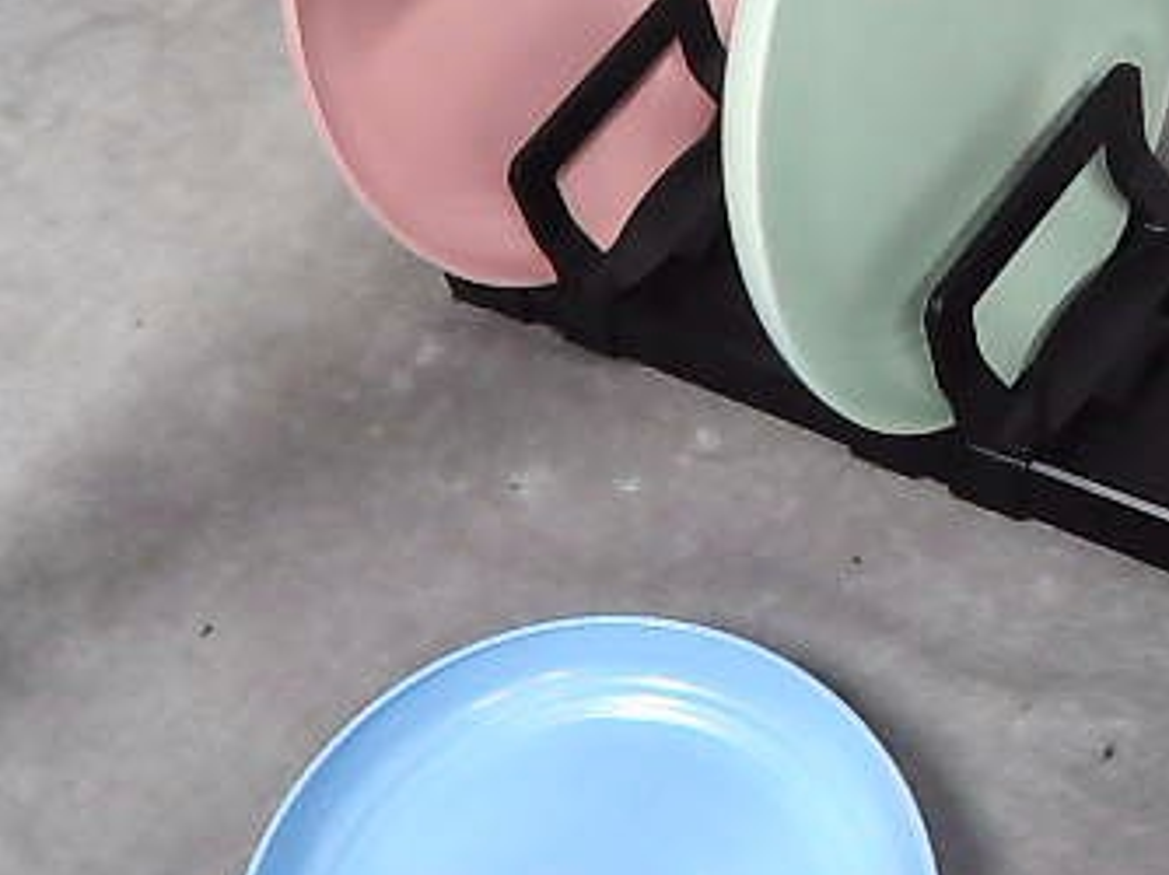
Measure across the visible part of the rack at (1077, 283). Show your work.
Actual span ≈ 12.5 cm
Edges: (989, 506), (1143, 119)
Apparent span = √((1143 − 989)² + (506 − 119)²) = 417 px
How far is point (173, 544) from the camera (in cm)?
59.8
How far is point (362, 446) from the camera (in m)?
0.59
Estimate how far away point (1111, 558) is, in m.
0.46
